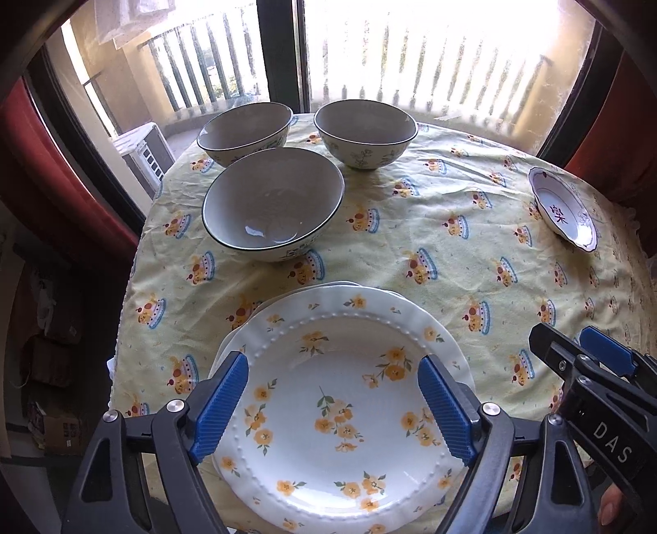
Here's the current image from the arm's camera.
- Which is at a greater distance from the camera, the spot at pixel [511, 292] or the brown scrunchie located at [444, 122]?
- Can't see any brown scrunchie.
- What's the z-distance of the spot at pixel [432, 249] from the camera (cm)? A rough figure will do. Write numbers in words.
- Twenty-six centimetres.
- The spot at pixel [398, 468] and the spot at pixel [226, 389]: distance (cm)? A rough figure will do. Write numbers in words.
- Fifteen centimetres.
